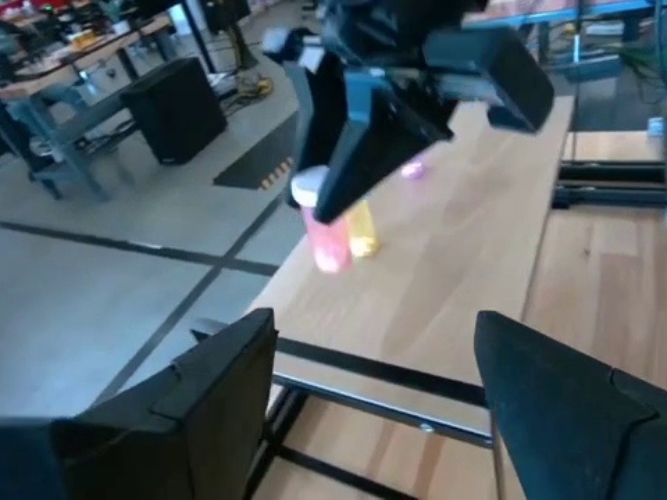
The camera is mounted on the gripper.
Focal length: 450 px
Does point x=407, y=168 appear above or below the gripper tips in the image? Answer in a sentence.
In the image, point x=407, y=168 is above the gripper tips.
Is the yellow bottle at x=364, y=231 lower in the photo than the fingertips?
No.
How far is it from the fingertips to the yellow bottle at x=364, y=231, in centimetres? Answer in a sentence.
The gap between the jaw tips and the yellow bottle at x=364, y=231 is about 25.0 centimetres.
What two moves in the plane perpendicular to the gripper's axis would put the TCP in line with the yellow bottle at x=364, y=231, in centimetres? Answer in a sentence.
The sideways and vertical offset from the gripper's axis to the yellow bottle at x=364, y=231 is 0.6 centimetres right and 5.0 centimetres down.
